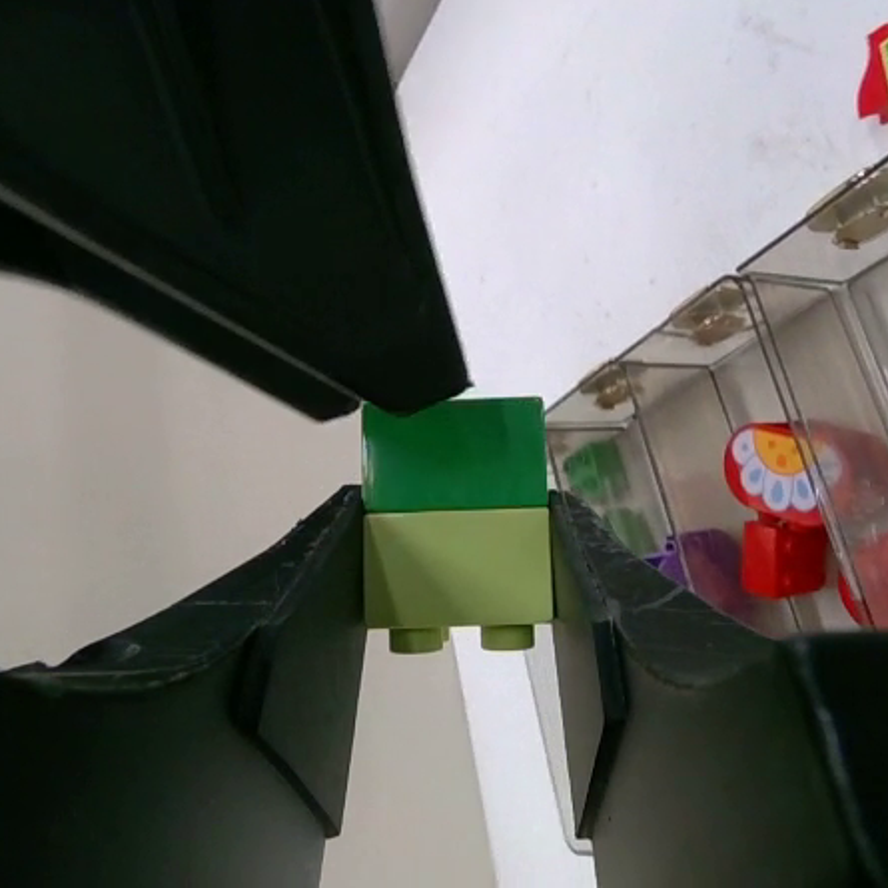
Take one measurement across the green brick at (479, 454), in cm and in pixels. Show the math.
Actual size ≈ 3.1 cm
Edges: (364, 458), (544, 452)
Size in the image = √((544 − 364)² + (458 − 452)²) = 180 px
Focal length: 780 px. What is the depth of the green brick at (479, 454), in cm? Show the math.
Distance = focal length × actual size / size in the image = 780 × 3.1 / 180 = 13.4 cm
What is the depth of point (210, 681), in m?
0.063
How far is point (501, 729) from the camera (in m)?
0.609
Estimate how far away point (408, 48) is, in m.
0.782
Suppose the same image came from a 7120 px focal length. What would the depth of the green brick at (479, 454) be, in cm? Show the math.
Distance = focal length × actual size / size in the image = 7120 × 3.1 / 180 = 122.6 cm
